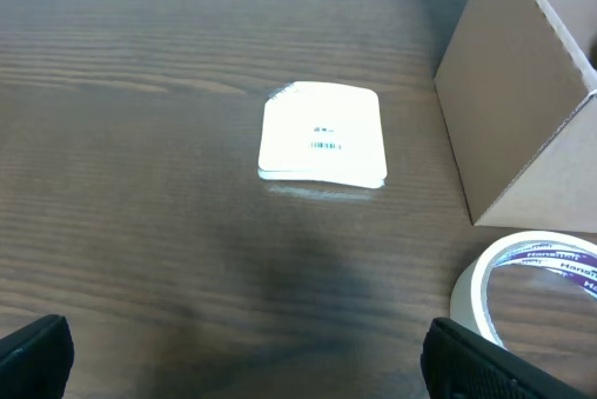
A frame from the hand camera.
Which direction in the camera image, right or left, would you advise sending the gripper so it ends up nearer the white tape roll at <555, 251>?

right

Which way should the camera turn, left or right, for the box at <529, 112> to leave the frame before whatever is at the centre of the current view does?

left

